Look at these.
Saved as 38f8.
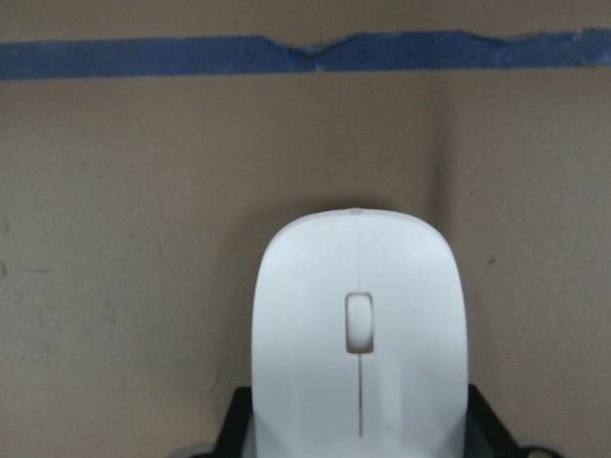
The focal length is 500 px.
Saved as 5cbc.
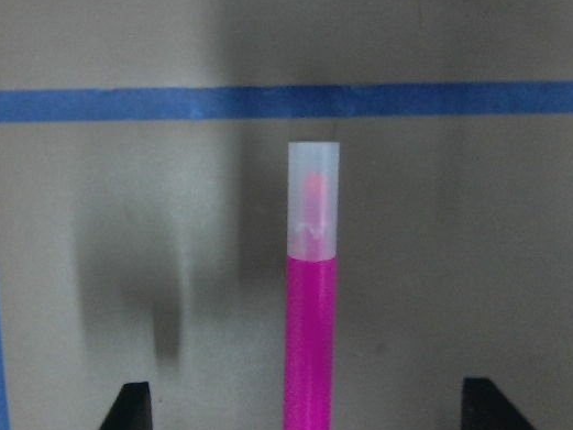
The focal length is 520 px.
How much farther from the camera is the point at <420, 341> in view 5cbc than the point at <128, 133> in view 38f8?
3 centimetres
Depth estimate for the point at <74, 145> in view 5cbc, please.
16 centimetres
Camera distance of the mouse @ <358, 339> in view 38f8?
13 centimetres
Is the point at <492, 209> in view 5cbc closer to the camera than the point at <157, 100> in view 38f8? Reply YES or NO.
NO
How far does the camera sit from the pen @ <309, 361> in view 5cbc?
17 centimetres
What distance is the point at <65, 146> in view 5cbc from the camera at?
16 centimetres
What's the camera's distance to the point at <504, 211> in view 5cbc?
17 centimetres
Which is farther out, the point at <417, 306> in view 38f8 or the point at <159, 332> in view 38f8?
the point at <159, 332> in view 38f8
